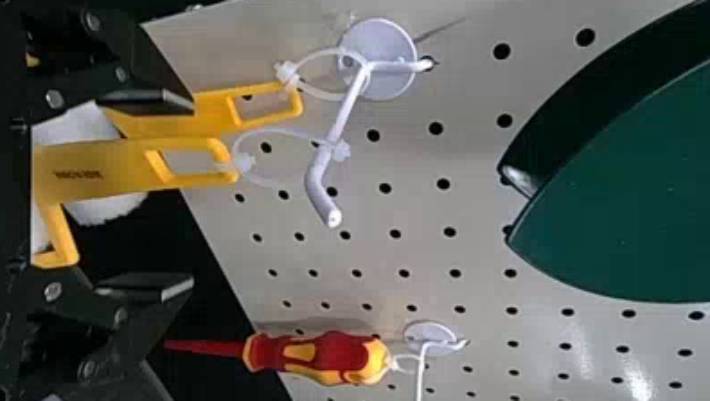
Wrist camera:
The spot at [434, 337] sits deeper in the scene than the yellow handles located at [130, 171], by 12 centimetres.
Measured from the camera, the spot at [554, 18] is 14 centimetres away.
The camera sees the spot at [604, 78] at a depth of 6 centimetres.
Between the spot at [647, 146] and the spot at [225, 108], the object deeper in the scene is the spot at [225, 108].
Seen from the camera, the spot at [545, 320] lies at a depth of 22 centimetres.
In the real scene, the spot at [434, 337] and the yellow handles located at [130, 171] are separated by 20 centimetres, point to point.
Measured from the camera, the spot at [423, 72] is 16 centimetres away.
